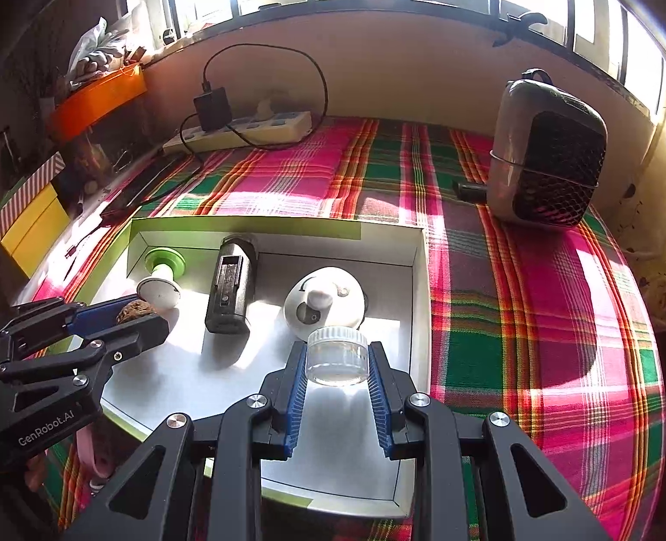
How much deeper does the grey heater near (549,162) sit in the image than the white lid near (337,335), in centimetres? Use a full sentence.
The distance from the camera to the grey heater near (549,162) exceeds that to the white lid near (337,335) by 3.3cm.
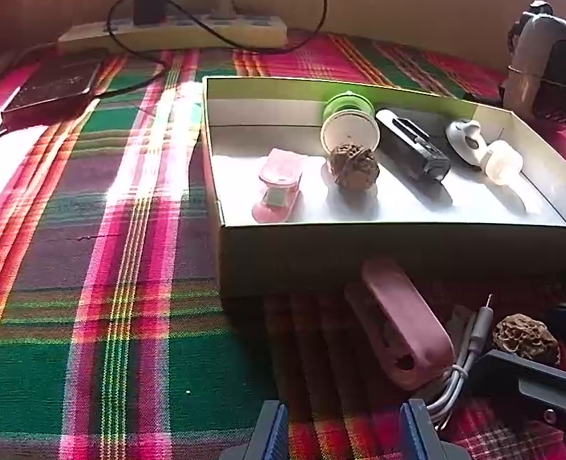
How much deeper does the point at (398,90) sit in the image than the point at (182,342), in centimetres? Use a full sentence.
The distance from the camera to the point at (398,90) exceeds that to the point at (182,342) by 12.8cm.
